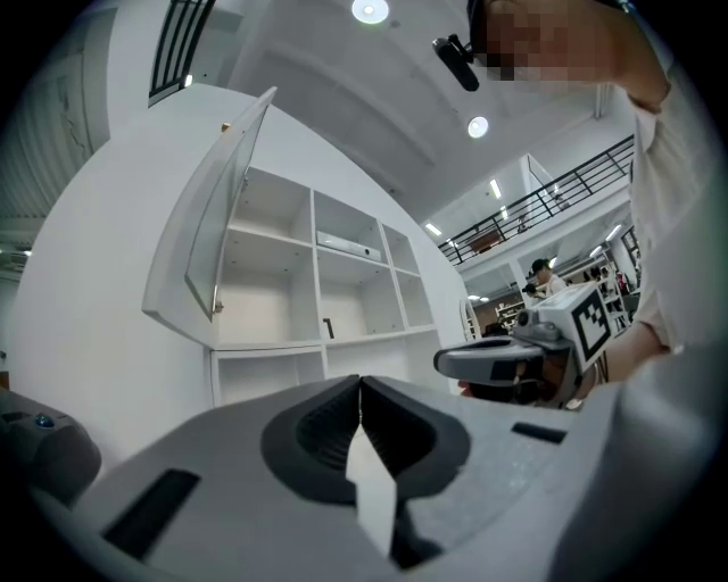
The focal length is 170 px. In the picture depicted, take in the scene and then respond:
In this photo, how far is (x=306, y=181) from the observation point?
1038 millimetres

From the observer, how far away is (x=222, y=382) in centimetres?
40.6

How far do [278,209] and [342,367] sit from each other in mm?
785

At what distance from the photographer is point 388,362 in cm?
90.4

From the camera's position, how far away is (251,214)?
666 mm

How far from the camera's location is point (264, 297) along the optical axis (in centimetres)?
60.3

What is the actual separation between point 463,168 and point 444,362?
20.678ft

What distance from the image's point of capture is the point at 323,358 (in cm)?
44.1

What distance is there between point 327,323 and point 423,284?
1.953 feet

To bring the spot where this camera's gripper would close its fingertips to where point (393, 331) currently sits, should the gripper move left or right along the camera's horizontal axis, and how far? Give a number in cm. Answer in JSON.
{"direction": "right", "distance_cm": 12.5}

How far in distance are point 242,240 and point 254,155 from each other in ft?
2.892

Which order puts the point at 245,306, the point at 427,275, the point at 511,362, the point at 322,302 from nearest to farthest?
the point at 511,362
the point at 245,306
the point at 322,302
the point at 427,275

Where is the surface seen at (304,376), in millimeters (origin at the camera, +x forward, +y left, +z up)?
(521, 199, -284)

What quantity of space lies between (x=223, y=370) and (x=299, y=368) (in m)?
0.252

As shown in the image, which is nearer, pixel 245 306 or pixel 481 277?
pixel 245 306

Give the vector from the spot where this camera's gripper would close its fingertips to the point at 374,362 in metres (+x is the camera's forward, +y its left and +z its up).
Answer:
(0.734, -0.048, -0.309)

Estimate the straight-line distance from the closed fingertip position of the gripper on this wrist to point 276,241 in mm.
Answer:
509

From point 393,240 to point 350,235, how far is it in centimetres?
28.8

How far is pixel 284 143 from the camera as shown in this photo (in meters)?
1.047

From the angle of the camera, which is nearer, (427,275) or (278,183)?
(278,183)

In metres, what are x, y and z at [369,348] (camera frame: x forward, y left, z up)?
(0.854, -0.027, -0.291)

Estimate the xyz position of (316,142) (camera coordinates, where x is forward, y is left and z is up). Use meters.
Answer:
(1.378, 0.475, 1.512)

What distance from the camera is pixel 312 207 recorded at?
0.614 m

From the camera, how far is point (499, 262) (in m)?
3.605

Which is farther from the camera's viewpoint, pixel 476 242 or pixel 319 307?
pixel 476 242

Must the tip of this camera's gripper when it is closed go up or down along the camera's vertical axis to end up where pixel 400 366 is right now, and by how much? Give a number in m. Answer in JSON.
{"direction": "down", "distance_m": 0.388}

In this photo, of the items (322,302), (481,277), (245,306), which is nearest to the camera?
(245,306)
